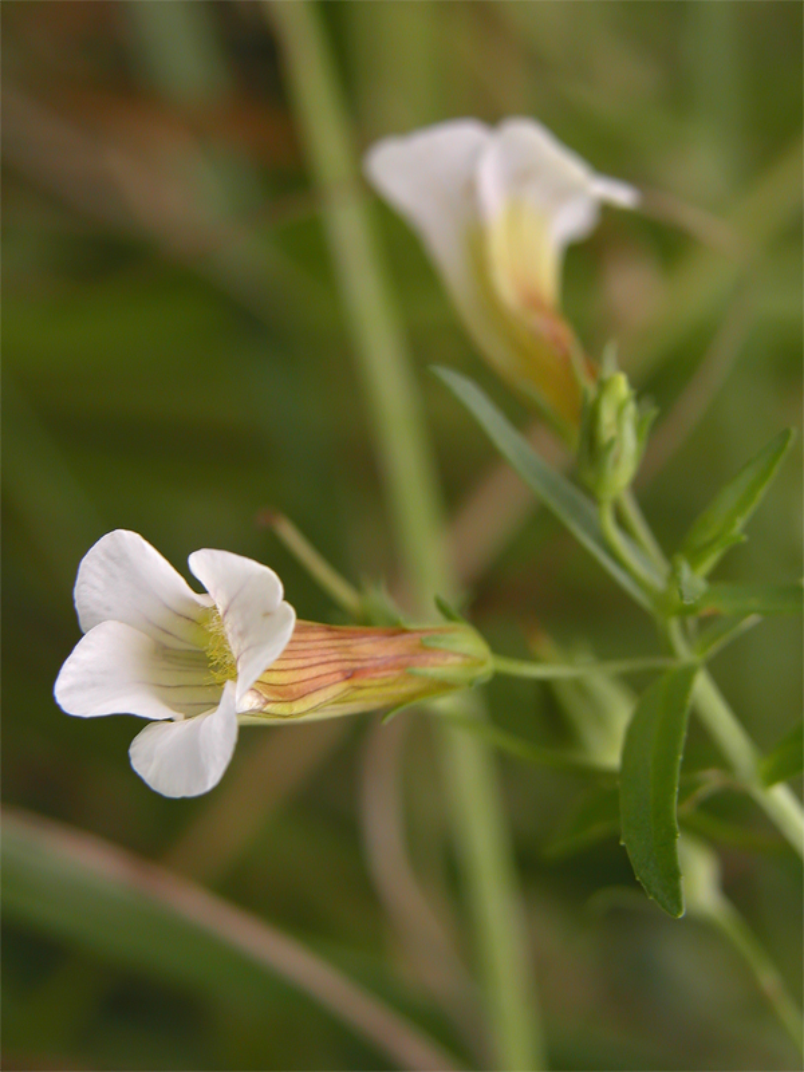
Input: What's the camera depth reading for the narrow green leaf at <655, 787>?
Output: 6.6 cm
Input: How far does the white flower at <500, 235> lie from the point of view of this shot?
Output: 8.9 cm
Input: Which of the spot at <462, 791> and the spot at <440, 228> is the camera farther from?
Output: The spot at <462, 791>
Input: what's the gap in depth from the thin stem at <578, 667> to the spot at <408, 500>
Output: 5.0 cm
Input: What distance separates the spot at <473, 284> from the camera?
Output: 8.9 cm
